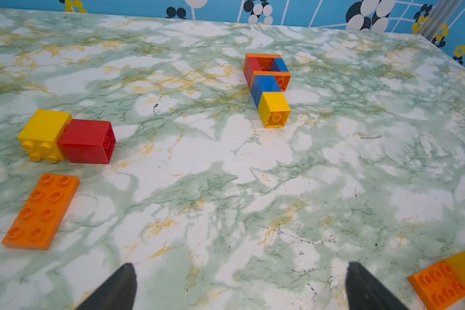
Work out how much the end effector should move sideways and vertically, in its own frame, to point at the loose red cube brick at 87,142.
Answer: 15.4 cm left, then 2.3 cm down
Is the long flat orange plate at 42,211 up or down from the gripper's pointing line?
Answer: down
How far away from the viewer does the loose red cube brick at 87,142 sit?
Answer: 24.5 cm
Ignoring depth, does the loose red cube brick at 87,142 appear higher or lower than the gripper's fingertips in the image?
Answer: higher
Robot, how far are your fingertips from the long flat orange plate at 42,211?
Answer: 20.8 cm
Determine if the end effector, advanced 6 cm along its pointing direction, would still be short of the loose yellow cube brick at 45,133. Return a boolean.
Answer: true
